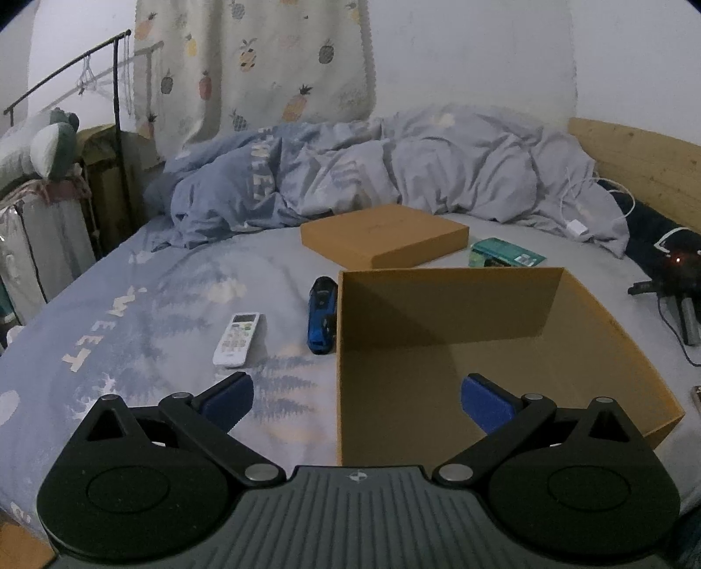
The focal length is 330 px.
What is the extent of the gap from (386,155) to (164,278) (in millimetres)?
719

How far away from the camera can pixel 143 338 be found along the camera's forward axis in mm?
450

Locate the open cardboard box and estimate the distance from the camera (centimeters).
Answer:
(565, 302), 37.2 centimeters

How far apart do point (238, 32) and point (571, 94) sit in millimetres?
1599

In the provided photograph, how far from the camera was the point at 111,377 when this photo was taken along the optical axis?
37.0cm

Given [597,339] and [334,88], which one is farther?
[334,88]

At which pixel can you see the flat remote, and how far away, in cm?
(237, 334), 44.2 cm

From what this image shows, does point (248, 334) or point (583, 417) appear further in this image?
point (248, 334)

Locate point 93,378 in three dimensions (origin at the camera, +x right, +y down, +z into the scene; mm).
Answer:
(-404, 117, 363)

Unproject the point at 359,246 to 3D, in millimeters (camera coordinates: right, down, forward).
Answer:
(-2, -104, 613)

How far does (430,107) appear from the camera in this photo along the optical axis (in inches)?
43.41

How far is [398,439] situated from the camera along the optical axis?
31.0cm

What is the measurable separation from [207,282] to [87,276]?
1.538 ft

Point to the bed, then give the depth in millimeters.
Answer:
(132,315), 511 millimeters

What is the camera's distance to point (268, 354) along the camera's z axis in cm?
42.4

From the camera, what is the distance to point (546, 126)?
104.3 centimetres

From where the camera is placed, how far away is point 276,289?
0.575 m

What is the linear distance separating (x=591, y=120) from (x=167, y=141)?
1977mm

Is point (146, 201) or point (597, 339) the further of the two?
point (146, 201)

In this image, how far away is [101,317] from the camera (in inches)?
19.86
